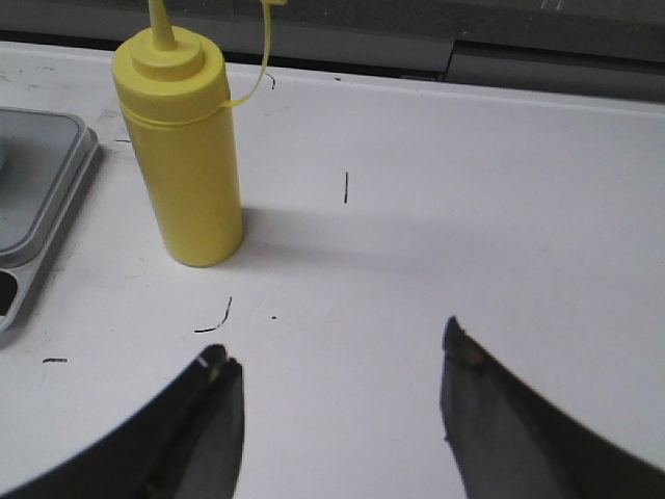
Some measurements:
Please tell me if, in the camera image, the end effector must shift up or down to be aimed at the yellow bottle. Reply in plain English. Shift up, then it points at the yellow bottle.
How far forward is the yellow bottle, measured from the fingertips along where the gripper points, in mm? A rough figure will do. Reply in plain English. 185mm or so.
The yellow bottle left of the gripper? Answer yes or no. Yes.
